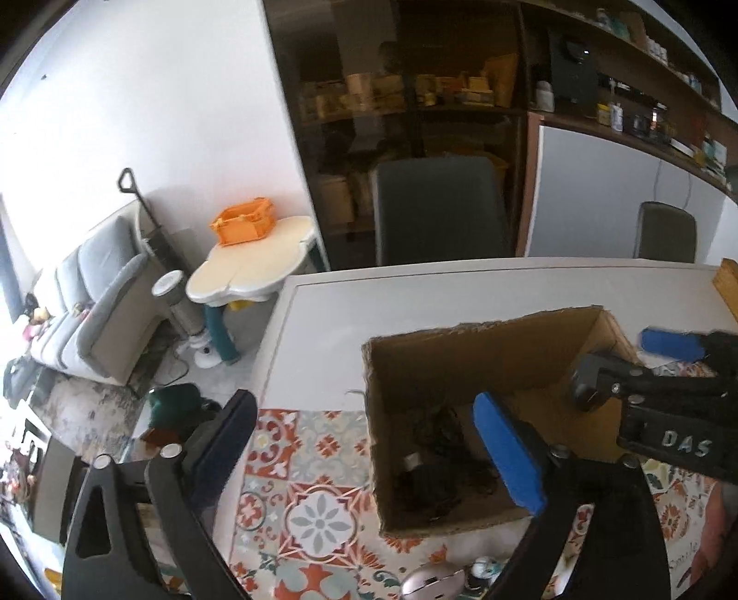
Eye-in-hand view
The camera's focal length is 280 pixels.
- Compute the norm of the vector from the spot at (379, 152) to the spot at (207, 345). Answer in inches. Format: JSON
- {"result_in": 50.1}
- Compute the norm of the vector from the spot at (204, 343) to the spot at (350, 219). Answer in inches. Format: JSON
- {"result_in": 39.3}
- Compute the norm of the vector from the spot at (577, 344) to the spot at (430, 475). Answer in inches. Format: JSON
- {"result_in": 8.0}
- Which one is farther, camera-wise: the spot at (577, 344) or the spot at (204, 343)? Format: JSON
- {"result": "spot at (204, 343)"}
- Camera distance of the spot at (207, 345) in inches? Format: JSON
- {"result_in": 53.7}
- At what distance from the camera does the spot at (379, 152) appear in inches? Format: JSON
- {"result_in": 37.5}
